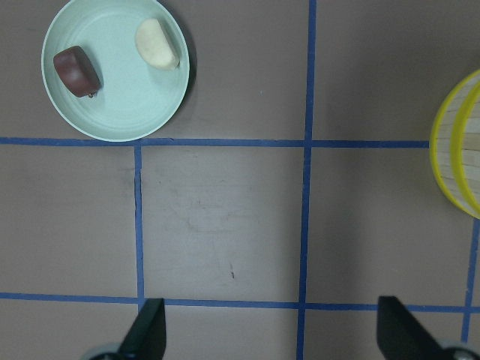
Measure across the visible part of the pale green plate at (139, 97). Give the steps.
Physical span ≈ 19.6 cm
Opposite edges: (42, 70), (188, 70)
Span in pixels = 188 - 42 = 146 px
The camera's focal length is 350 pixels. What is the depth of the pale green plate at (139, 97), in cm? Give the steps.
Distance from the camera = focal length · physical span / span in pixels = 350 · 19.6 / 146 = 47.0 cm
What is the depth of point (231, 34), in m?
0.469
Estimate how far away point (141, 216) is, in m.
0.506
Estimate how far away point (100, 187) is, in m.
0.503
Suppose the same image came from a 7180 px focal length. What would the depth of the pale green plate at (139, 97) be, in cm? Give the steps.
Distance from the camera = focal length · physical span / span in pixels = 7180 · 19.6 / 146 = 963.9 cm
